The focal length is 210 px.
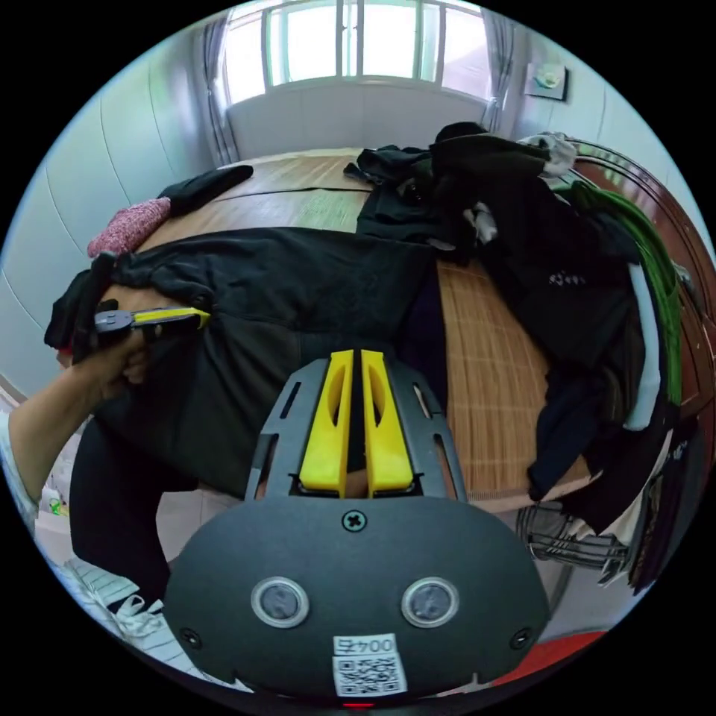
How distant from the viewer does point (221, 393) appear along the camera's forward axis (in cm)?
22.6

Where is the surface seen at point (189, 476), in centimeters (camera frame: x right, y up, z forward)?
(-21.1, -14.1, 18.5)

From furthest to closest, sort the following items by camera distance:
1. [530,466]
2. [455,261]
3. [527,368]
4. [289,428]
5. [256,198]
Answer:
1. [256,198]
2. [455,261]
3. [527,368]
4. [530,466]
5. [289,428]

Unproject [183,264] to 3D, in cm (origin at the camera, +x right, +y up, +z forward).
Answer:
(-41.2, 23.1, 35.0)

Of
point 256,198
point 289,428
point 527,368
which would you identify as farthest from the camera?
point 256,198

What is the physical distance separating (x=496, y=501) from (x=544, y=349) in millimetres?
271

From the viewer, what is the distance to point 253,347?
24.7 centimetres

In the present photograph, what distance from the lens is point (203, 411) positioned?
217 mm

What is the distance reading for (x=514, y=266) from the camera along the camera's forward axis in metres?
0.310

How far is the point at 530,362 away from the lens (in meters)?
0.271

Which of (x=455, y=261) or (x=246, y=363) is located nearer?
(x=246, y=363)

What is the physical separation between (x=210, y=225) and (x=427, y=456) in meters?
0.755

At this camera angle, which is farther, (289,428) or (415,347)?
(415,347)

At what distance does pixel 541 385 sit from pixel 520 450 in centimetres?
12.0

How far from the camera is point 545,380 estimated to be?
257 mm

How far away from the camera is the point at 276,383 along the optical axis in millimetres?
230

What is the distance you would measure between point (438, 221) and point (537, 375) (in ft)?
1.142

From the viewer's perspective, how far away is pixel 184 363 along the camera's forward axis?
242 millimetres

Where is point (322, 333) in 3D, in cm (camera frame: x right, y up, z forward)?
(-4.7, 3.8, 26.6)

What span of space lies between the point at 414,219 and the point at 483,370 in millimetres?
342

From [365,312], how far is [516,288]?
0.295 metres

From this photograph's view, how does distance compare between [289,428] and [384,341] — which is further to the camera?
[384,341]

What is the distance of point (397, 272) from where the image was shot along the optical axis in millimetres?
321
